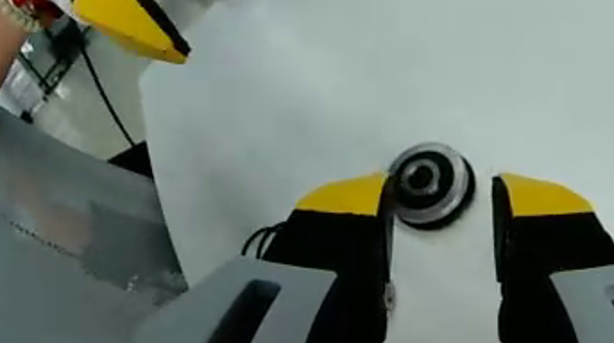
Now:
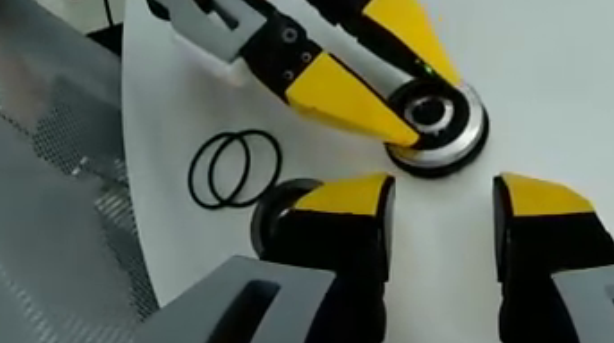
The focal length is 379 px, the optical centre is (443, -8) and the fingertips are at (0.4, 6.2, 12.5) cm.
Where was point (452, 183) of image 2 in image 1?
[450, 230]
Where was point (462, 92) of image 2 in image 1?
[445, 153]
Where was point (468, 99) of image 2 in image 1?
[453, 161]
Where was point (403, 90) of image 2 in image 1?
[398, 162]
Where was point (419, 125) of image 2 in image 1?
[414, 190]
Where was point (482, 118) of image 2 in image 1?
[468, 174]
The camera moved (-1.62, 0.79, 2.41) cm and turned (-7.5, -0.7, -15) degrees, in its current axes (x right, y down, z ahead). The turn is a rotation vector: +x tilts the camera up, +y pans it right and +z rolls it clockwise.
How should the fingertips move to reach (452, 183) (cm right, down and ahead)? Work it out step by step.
In image 1: (450, 230)
Lens distortion: too large to triangulate
Depth by eye ≈ 13.4 cm
Right of the camera ≈ 0.4 cm
Down from the camera ≈ 7.4 cm
From the fingertips = (right, down, depth) - fingertips = (0.4, 7.4, 13.4) - (0.4, 6.2, 12.5) = (0.0, 1.2, 0.9) cm
If I closed now, would that point be between the fingertips? maybe
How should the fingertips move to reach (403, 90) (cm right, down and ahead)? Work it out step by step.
In image 1: (398, 162)
Lens distortion: too large to triangulate
Depth by eye ≈ 15.0 cm
Right of the camera = (x - centre x) × depth / focal length = (403 - 443) × 15.0 / 379 = -1.6 cm
Down from the camera = (y - centre y) × depth / focal length = (90 - (-8)) × 15.0 / 379 = 3.9 cm
From the fingertips = (right, down, depth) - fingertips = (-1.6, 3.9, 15.0) - (0.4, 6.2, 12.5) = (-2.0, -2.3, 2.5) cm
If I closed now, would that point be between the fingertips? no
